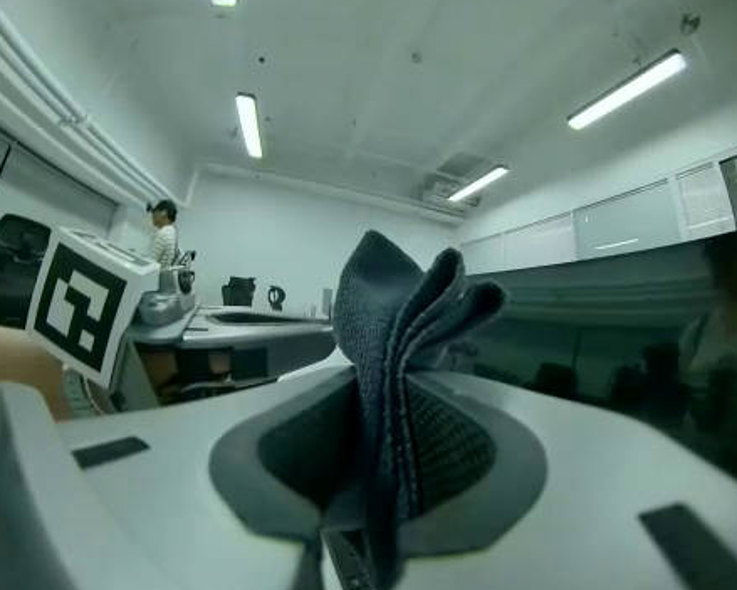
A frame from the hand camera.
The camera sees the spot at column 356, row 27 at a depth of 1.5 meters.
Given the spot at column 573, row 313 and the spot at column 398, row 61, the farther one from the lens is the spot at column 398, row 61.
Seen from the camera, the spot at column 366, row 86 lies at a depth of 2.3 meters.
